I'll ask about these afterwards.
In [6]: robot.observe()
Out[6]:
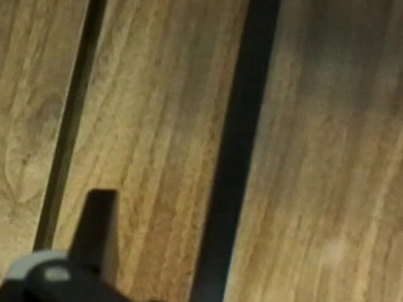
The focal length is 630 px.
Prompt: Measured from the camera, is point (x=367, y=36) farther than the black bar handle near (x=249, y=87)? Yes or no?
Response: Yes.

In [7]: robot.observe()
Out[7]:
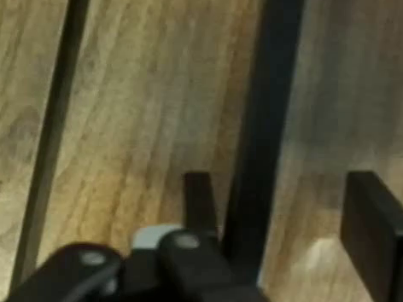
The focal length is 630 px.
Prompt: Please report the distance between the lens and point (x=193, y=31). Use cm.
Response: 17.9 cm, roughly.

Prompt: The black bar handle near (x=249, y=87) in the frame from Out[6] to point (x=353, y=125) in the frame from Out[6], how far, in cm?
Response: That's roughly 5.1 cm.

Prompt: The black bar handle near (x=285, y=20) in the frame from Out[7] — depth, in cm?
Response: It's about 15.4 cm away.

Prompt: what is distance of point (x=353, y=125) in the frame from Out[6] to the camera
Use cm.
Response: Point (x=353, y=125) in the frame from Out[6] sits about 21.5 cm away.

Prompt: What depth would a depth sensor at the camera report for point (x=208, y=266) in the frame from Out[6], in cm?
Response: Depth: 17.6 cm.

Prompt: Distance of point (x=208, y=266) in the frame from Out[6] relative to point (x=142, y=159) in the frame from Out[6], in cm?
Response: roughly 4.8 cm

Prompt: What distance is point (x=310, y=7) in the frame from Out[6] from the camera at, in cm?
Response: It's roughly 21.7 cm from the lens.

